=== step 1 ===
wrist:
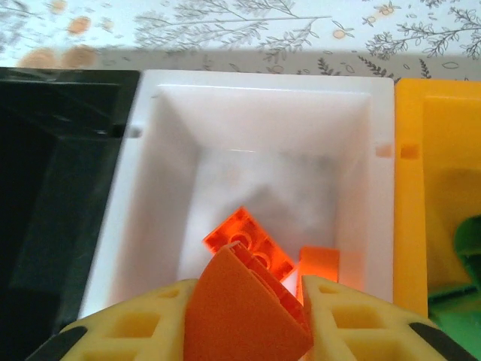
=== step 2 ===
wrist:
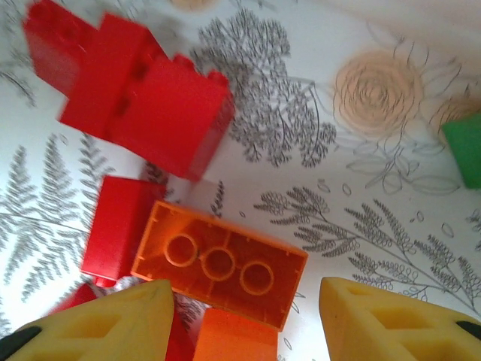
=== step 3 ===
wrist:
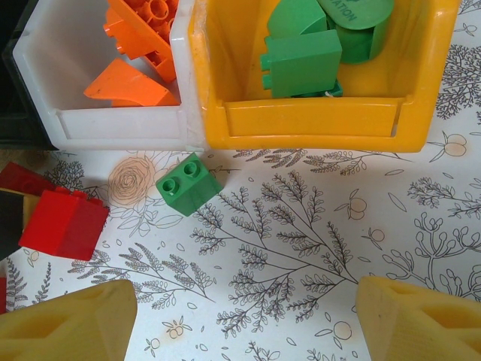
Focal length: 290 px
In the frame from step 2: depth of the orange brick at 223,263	12 centimetres
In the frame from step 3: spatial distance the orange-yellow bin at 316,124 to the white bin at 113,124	13 centimetres
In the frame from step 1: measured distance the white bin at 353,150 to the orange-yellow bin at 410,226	5 centimetres
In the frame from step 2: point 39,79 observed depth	15 centimetres
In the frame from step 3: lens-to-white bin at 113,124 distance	19 centimetres
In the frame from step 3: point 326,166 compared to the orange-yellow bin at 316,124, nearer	the orange-yellow bin at 316,124
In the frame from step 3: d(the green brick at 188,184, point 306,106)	8 centimetres
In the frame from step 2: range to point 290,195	14 centimetres
